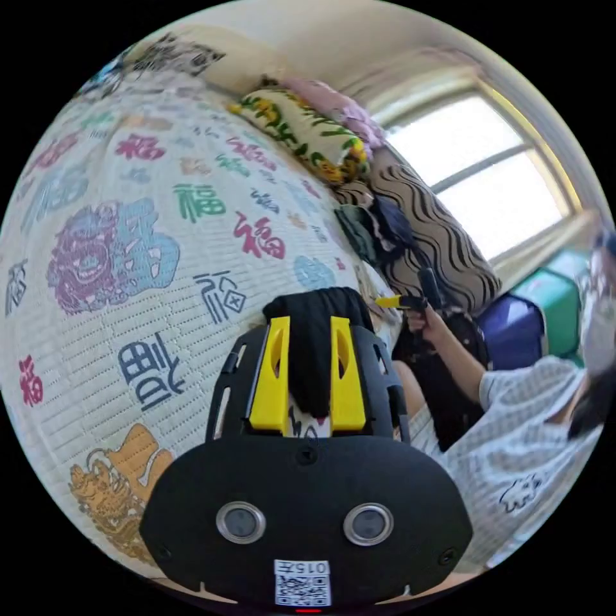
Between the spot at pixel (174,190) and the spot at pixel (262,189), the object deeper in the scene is the spot at pixel (262,189).
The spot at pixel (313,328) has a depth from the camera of 277 mm.
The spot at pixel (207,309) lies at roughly 222 mm from the camera.
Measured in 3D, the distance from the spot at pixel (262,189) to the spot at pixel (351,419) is 556 mm.
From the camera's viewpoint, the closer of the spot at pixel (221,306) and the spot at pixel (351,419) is the spot at pixel (351,419).
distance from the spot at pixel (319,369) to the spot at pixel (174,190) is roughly 411 mm
